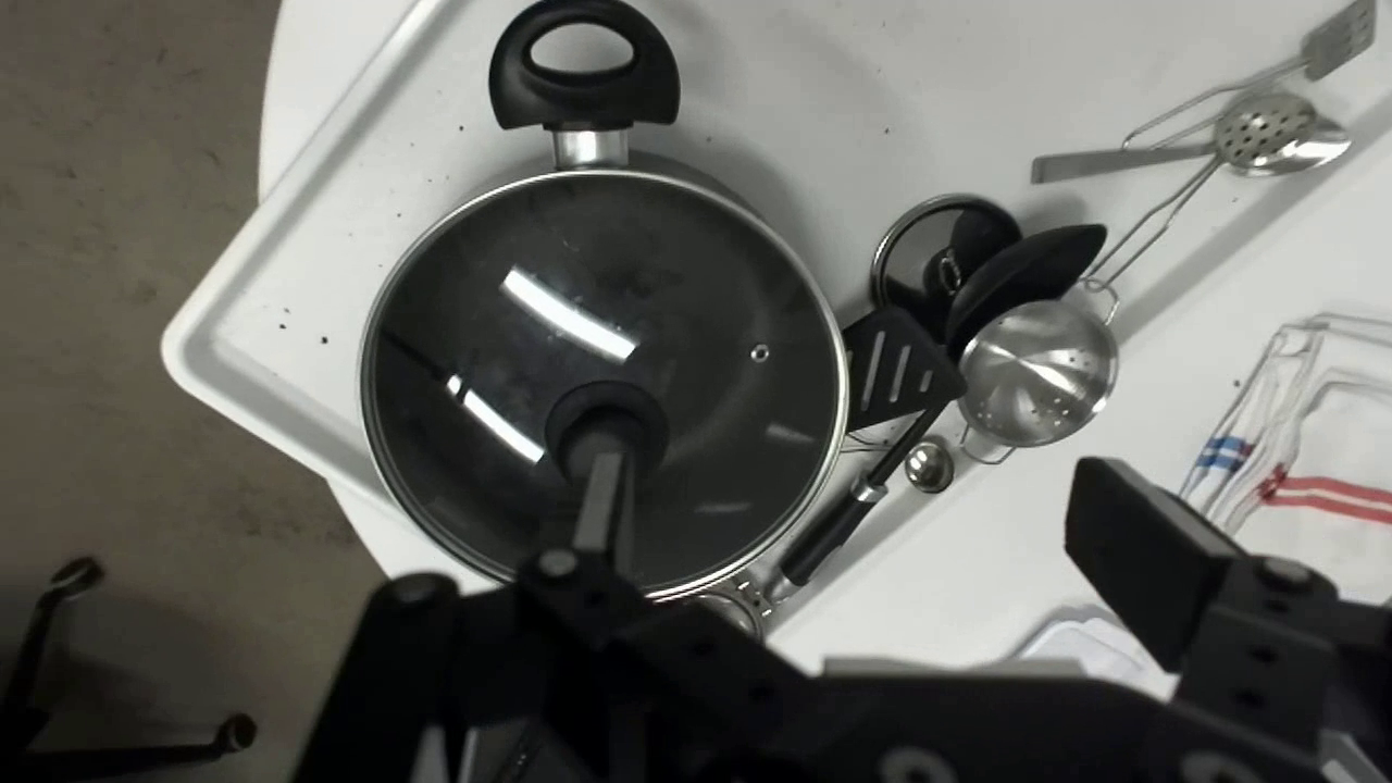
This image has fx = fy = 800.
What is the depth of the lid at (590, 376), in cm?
41.7
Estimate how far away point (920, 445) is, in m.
0.511
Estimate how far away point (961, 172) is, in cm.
47.2
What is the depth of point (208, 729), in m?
1.587
